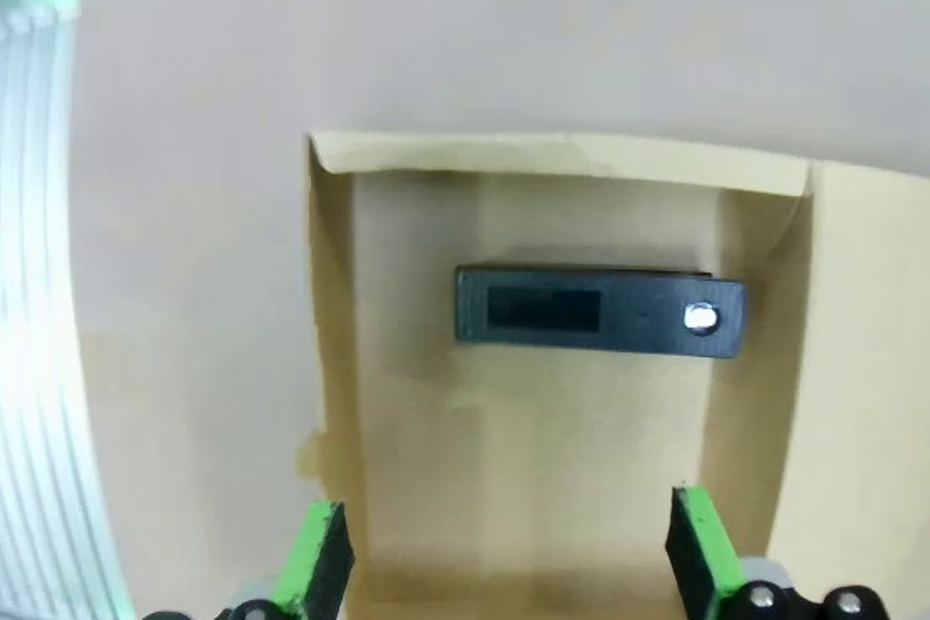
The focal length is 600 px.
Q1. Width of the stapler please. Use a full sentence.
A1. Measured across, the stapler comes to 35 millimeters.

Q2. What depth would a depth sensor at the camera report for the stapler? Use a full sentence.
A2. The distance from the camera to the stapler is 255 millimeters.

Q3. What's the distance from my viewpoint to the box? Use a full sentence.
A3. The estimated depth of the box from the camera is 242 millimeters.

